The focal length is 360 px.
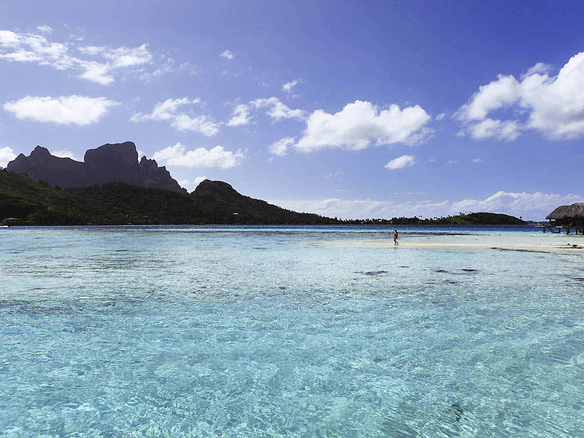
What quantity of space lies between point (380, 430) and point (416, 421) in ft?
2.07

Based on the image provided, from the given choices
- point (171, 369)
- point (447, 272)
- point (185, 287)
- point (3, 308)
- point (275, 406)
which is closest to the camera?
point (275, 406)

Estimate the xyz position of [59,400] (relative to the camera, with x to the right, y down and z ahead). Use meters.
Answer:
(-3.99, 3.10, 6.16)

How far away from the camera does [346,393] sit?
6352 millimetres

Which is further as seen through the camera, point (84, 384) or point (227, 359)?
point (227, 359)

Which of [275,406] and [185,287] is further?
[185,287]

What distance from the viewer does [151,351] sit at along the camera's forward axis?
854 cm

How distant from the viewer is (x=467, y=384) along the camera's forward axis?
6680mm

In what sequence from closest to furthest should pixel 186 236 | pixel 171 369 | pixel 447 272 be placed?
pixel 171 369, pixel 447 272, pixel 186 236

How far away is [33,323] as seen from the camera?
426 inches

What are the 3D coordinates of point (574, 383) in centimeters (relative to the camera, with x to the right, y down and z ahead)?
(524, 306, 667)

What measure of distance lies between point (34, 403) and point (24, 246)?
4792cm

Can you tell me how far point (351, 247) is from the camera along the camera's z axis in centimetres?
4403

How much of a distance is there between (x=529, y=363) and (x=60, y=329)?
11897 millimetres

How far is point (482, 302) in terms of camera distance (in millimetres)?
13438

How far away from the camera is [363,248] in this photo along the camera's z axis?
140 feet

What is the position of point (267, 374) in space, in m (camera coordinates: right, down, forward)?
(-0.49, 3.13, 7.24)

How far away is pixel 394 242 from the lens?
55.9 meters

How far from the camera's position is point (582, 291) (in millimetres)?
15430

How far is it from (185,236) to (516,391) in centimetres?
7443

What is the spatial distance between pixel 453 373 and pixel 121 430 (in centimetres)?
599

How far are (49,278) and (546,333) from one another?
22.2 meters

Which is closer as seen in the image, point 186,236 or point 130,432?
point 130,432
